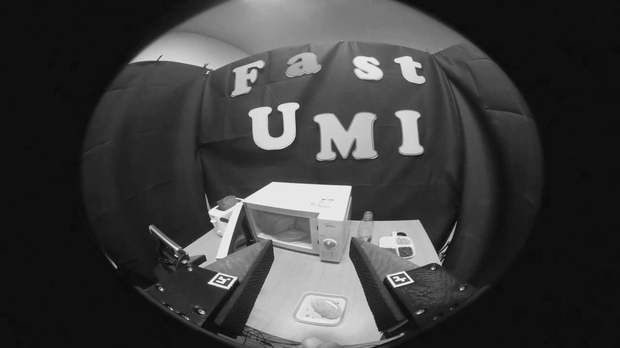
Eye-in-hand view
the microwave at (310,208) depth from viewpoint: 51.1 cm.
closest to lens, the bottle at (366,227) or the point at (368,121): The bottle at (366,227).
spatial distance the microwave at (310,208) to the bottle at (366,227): 21.3 cm.
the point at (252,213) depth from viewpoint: 59.1 cm.
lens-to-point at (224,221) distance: 62.1 cm.
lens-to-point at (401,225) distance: 67.0 cm.
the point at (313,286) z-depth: 39.5 cm.
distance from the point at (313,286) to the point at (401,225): 54.5 cm.
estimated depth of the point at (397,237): 56.6 cm.
